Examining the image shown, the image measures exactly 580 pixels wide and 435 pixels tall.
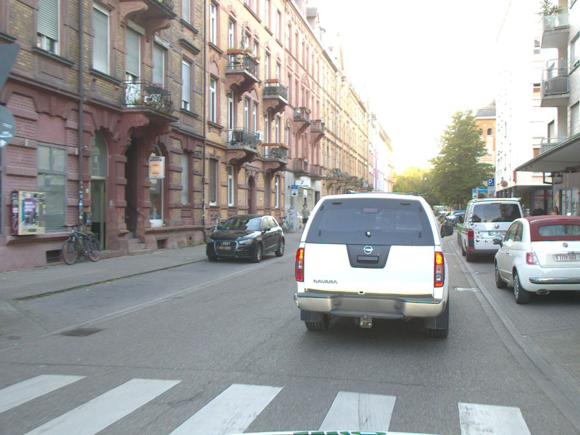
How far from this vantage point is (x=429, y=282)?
634cm

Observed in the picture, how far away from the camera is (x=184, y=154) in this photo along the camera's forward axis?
24.8 metres

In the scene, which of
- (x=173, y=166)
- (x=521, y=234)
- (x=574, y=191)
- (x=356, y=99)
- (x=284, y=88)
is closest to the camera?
(x=521, y=234)

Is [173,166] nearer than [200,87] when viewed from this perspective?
Yes

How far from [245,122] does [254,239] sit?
50.6ft

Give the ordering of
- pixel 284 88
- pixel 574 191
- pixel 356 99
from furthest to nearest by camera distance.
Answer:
pixel 356 99 > pixel 284 88 > pixel 574 191

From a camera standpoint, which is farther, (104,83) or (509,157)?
(509,157)

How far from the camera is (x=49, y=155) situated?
15.8 metres

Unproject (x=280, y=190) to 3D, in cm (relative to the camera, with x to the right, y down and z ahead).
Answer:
(-66, -175, 3939)

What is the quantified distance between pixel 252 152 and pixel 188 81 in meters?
6.45

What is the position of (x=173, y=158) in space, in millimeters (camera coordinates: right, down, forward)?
(-4516, -2183, 22820)

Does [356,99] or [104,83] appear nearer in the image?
[104,83]

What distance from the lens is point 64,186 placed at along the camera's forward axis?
53.7ft

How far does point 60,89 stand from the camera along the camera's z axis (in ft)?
52.0

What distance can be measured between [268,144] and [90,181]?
60.4 ft

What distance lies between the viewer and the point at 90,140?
17387 millimetres

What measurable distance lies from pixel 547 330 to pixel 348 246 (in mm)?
3124

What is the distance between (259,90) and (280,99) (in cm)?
170

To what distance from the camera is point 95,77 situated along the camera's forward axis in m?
17.4

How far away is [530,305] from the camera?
9918 millimetres

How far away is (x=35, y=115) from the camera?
15084mm

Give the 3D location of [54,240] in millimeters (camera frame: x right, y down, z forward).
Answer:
(-6309, 600, 15926)

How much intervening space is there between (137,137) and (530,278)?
14605 millimetres
